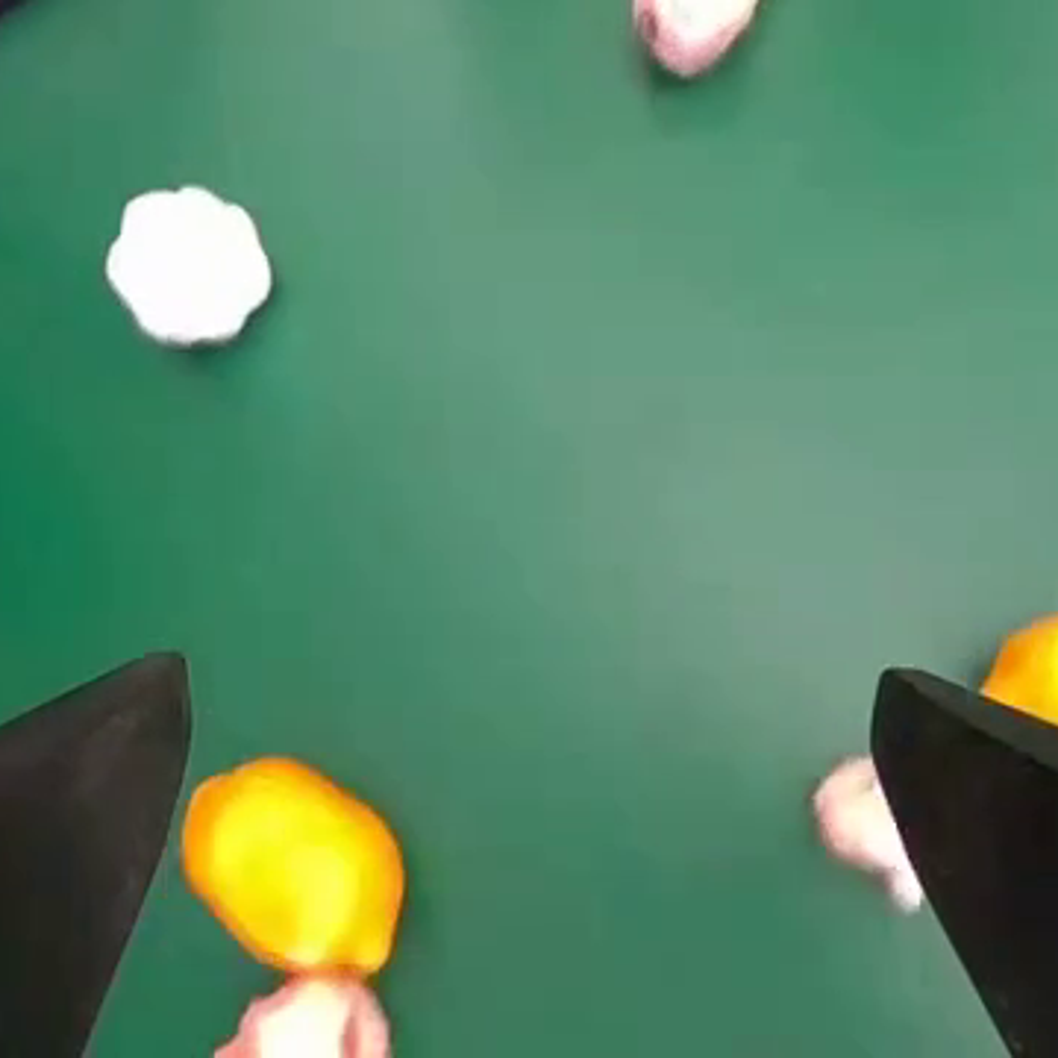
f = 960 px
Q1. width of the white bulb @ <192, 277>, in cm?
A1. Roughly 6 cm.

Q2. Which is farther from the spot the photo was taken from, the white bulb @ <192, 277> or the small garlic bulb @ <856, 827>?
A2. I'd go with the white bulb.

